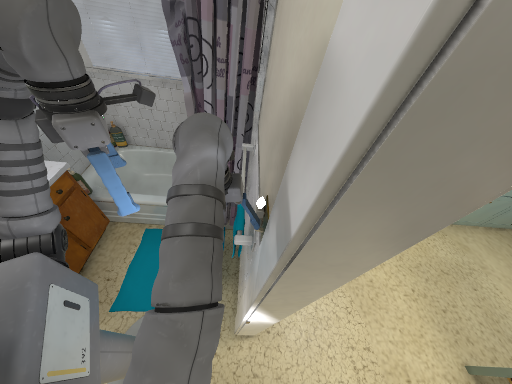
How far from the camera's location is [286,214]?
0.849 ft

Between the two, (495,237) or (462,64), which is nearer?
(462,64)

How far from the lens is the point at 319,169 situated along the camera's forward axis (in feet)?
0.54

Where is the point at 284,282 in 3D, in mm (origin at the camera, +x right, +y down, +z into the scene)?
(54, 171, 350)

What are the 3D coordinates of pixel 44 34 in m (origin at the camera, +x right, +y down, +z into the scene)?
(-0.210, -0.156, 0.183)

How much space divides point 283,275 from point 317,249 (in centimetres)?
11.1

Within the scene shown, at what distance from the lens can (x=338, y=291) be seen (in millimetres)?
1690

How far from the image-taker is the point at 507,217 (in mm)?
2210

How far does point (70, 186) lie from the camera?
1277 mm

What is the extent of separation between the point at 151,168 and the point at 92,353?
2013mm

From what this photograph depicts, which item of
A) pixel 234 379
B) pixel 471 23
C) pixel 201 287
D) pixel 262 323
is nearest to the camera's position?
pixel 471 23

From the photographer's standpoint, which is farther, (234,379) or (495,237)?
(495,237)

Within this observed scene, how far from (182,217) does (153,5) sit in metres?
1.69

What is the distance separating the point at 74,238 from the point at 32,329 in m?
1.40

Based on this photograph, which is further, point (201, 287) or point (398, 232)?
point (398, 232)

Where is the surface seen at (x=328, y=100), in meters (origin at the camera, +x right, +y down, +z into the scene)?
(0.062, -0.079, 0.159)

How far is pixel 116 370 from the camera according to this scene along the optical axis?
66.5cm

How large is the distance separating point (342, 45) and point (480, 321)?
2.82 metres

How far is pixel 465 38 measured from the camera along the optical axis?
3.09 inches

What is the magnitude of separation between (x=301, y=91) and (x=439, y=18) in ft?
0.78

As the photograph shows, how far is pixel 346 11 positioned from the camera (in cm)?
14.2

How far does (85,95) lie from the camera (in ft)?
0.78

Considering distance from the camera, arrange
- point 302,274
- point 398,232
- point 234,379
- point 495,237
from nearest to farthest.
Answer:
point 398,232
point 302,274
point 234,379
point 495,237
